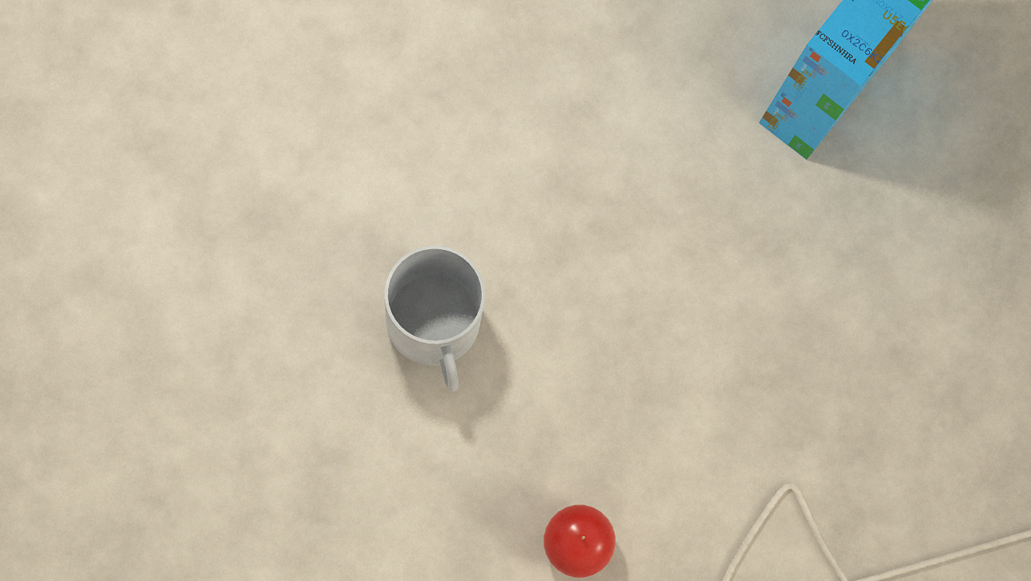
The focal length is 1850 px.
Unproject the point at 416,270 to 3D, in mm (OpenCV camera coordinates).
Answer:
(-95, -19, 1772)

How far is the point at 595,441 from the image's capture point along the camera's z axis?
1787 millimetres

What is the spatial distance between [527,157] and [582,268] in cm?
12.4

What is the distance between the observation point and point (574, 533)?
5.597 ft

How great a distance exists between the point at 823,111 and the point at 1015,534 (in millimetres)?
449

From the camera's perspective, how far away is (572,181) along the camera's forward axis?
6.043 feet

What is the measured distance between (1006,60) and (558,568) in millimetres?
698

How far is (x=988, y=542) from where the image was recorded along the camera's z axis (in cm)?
178.4

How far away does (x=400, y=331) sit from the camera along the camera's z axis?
5.546ft

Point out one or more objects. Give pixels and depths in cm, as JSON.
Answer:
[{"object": "box", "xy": [837, 68], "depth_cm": 164.0}]

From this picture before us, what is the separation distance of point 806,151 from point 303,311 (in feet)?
1.709

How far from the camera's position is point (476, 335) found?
1775 mm

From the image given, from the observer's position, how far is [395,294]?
1793 mm

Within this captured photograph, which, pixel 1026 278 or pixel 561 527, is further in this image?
pixel 1026 278

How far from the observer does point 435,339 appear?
70.69 inches

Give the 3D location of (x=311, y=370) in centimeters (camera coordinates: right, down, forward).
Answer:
(-19.7, 7.7, 178.6)

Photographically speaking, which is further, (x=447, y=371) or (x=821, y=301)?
(x=821, y=301)
